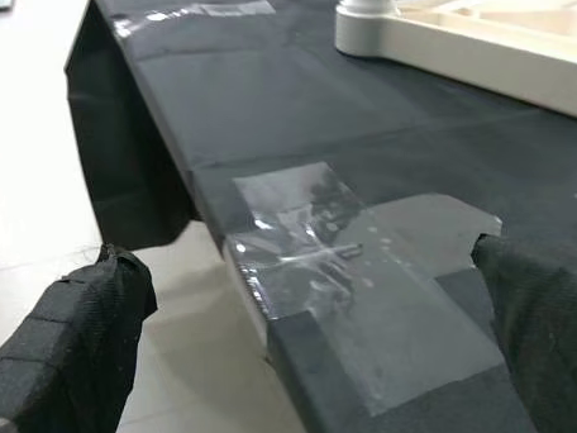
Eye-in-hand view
i need the depth for the point at x=437, y=293
I need it in millimeters. Roughly is fine. Format: JSON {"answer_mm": 212}
What's the distance from my viewpoint to the point at x=510, y=256 in millimeters? Roughly is fine. Format: JSON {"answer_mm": 93}
Which is farther out, the point at x=346, y=324 or the point at x=182, y=418? Format: JSON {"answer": "point at x=182, y=418"}
Camera distance of the point at x=453, y=358 in millimeters? Roughly is fine. Format: JSON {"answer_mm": 184}
does the camera sit more than 300 mm from the point at x=363, y=399
Format: JSON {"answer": false}
From where this photo was taken, how far away is the point at x=361, y=427 in millimeters? Roughly is fine. Format: JSON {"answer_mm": 162}
